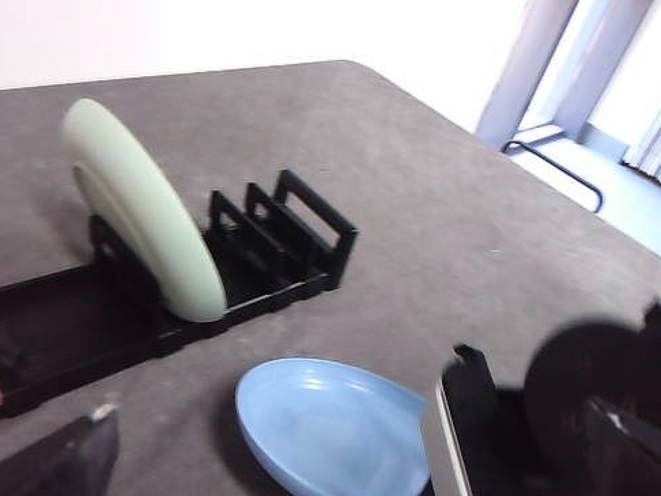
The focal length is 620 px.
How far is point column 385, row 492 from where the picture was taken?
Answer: 0.451 meters
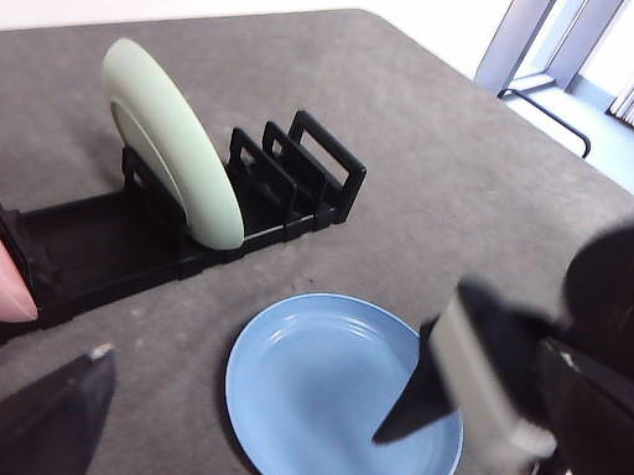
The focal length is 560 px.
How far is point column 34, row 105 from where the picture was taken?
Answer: 0.644 meters
